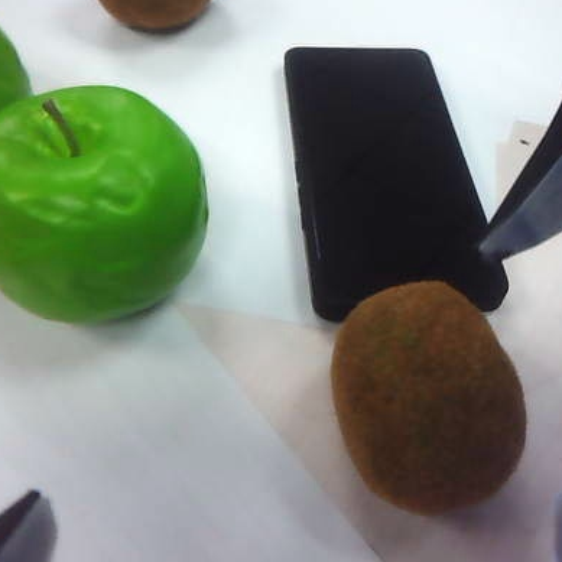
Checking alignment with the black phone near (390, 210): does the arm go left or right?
Right, I think.
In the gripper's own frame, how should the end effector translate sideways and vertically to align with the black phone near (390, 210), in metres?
The sideways and vertical offset from the gripper's axis to the black phone near (390, 210) is 0.019 m to the right and 0.046 m down.
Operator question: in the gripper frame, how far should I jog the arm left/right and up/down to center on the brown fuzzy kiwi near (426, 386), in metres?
It's 0.026 m to the right and 0.046 m down in the gripper's frame.
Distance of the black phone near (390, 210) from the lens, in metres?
It's 0.282 m away.
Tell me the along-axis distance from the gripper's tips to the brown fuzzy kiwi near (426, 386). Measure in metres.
Roughly 0.076 m.
